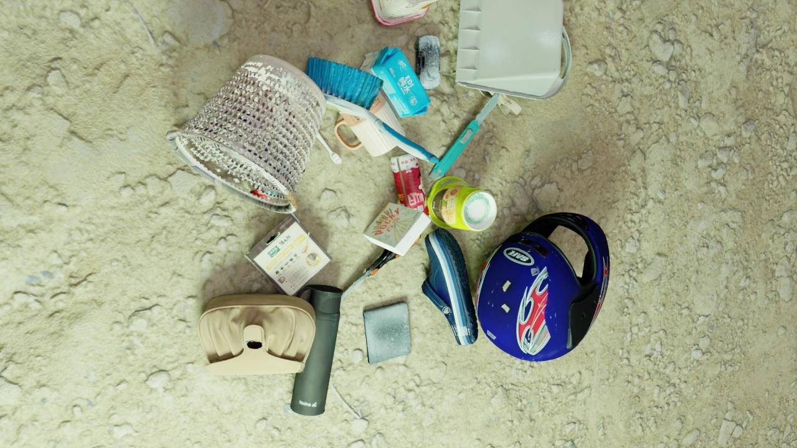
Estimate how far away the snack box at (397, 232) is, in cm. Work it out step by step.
Opposite edges: (414, 208), (383, 248)
True size across the view ≈ 9.5 cm
Apparent size = √((414 - 383)² + (248 - 208)²) = 51 px
Focal length ≈ 570 px
Depth = focal length × true size / apparent size = 570 × 9.5 / 51 = 106.2 cm
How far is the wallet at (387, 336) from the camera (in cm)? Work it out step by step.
Opposite edges: (387, 305), (387, 360)
True size across the view ≈ 11.5 cm
Apparent size = 360 - 305 = 55 px
Depth = focal length × true size / apparent size = 570 × 11.5 / 55 = 119.2 cm
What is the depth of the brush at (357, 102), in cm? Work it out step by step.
Opposite edges: (308, 60), (437, 161)
True size across the view ≈ 27.5 cm
Apparent size = √((437 - 308)² + (161 - 60)²) = 164 px
Depth = focal length × true size / apparent size = 570 × 27.5 / 164 = 95.6 cm
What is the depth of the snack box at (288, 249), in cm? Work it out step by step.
Opposite edges: (266, 277), (312, 236)
True size across the view ≈ 11.3 cm
Apparent size = √((312 - 266)² + (277 - 236)²) = 62 px
Depth = focal length × true size / apparent size = 570 × 11.3 / 62 = 103.9 cm
